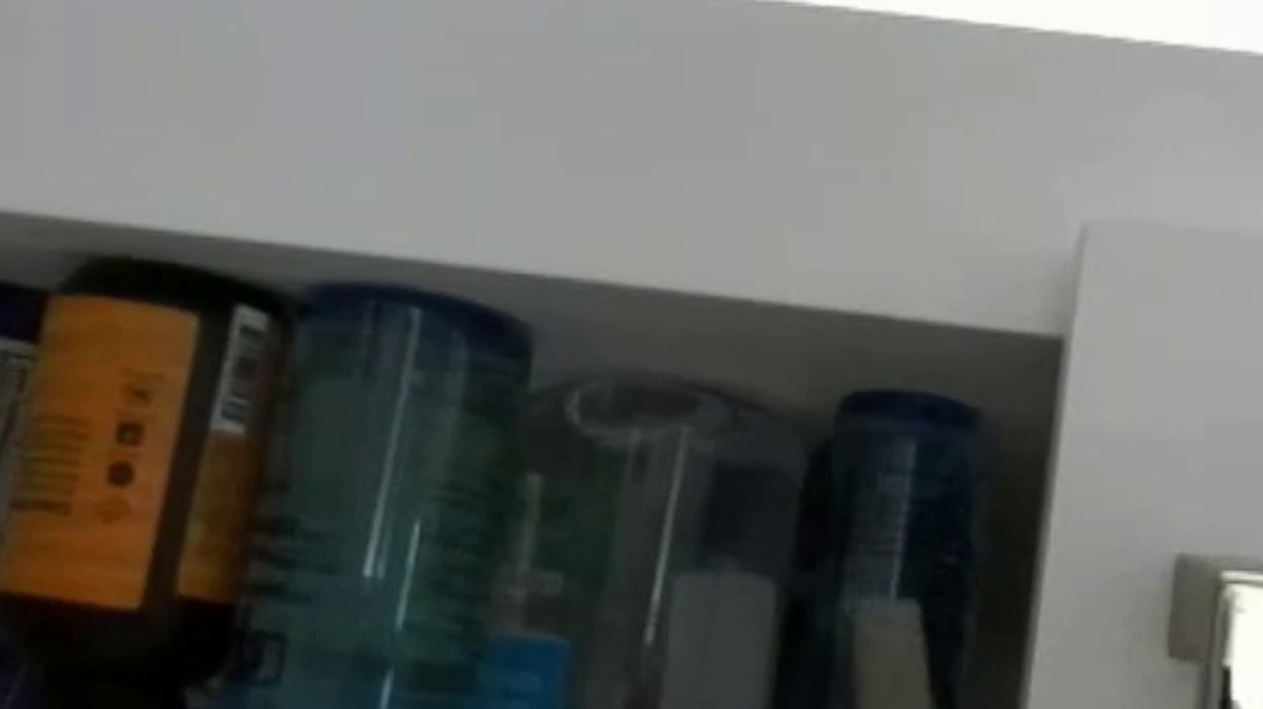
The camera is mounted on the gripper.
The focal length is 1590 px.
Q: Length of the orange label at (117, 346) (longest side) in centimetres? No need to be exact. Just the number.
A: 6
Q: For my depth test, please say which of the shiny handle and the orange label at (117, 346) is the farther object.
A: orange label
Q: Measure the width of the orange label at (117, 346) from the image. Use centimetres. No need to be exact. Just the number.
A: 3
